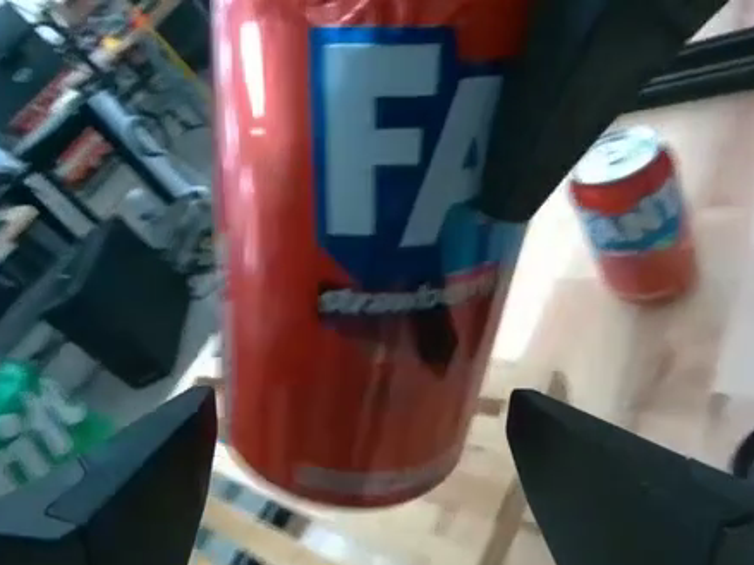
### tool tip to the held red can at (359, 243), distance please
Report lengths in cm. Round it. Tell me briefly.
roughly 4 cm

